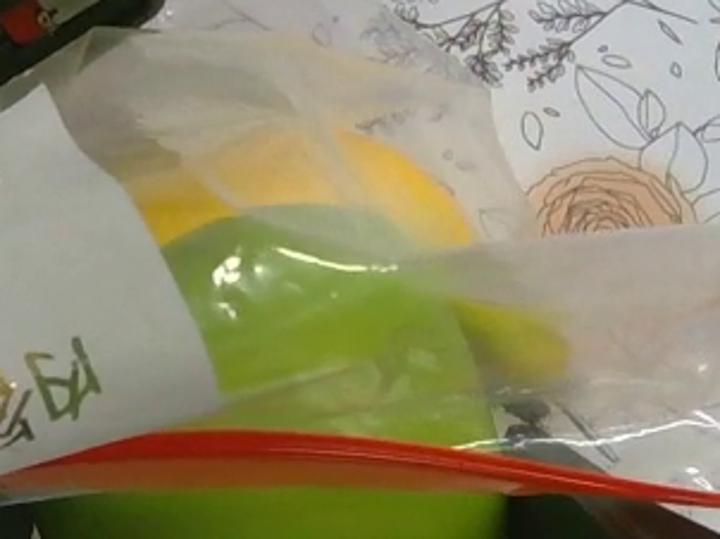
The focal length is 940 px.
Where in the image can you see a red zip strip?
(637,480)

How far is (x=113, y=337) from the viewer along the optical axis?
0.083 m

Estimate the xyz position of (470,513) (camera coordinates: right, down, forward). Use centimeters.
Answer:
(1.5, 3.3, 12.6)

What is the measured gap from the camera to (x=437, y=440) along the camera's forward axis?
0.387 feet

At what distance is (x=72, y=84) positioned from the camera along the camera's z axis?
0.114 m

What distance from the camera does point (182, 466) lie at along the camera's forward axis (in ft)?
0.332

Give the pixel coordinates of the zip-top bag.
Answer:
(711,344)

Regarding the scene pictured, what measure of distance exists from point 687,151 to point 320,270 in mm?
143

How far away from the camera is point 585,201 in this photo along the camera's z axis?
0.722 ft

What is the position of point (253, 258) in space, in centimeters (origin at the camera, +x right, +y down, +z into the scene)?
(-1.2, -0.1, 10.8)

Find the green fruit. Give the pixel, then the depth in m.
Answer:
[268,511], 0.113 m

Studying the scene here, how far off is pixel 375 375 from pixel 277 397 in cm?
1.3

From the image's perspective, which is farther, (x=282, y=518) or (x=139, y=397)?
(x=282, y=518)

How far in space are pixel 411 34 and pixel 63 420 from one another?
0.570ft

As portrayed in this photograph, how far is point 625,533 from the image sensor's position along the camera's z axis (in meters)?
0.100

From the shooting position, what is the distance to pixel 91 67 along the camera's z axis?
0.117 metres

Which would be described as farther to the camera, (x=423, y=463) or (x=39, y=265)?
(x=423, y=463)

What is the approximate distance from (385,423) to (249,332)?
0.022m

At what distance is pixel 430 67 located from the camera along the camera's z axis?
0.233 meters

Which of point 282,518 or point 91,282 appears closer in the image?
point 91,282
